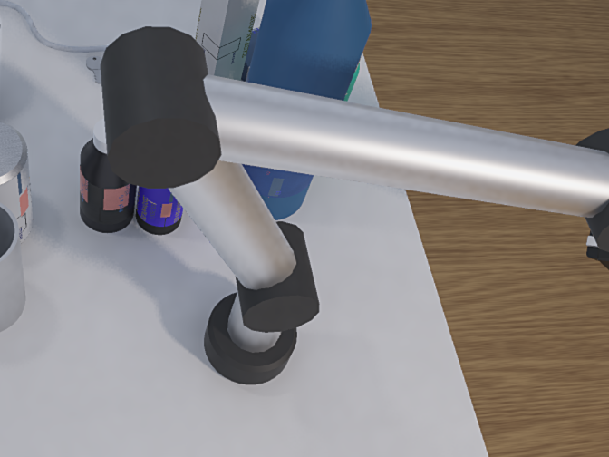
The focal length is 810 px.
farther from camera (the bottle seen at (103, 188) vs the key seen at (94, 67)) = key
farther from camera (point (539, 437) vs point (353, 140)) = point (539, 437)
farther from camera (point (372, 38) vs point (260, 66)) = point (372, 38)
farther from camera (point (91, 113) vs point (109, 104)) = point (91, 113)
point (345, 18) depth (mm) = 619
